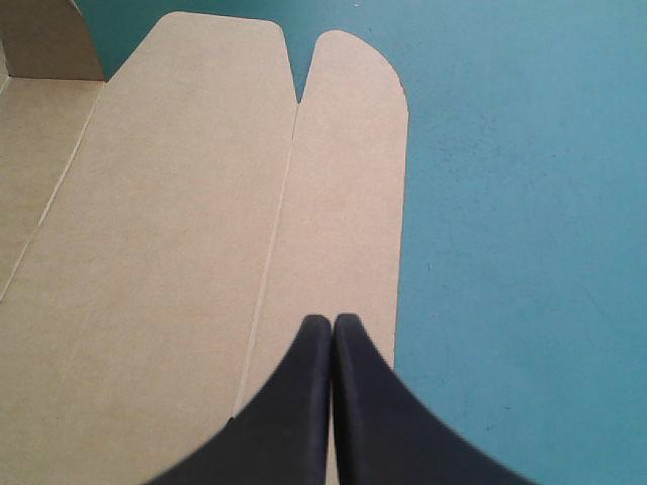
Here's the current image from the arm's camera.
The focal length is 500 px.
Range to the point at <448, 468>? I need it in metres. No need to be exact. Roughly 0.06 metres.
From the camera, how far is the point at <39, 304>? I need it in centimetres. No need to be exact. Somewhere near 36 centimetres.
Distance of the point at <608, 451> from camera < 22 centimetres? no
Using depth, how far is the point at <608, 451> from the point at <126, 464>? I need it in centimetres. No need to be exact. roughly 30 centimetres
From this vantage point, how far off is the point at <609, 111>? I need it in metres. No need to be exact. 0.46 metres from the camera.
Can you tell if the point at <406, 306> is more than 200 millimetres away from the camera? yes
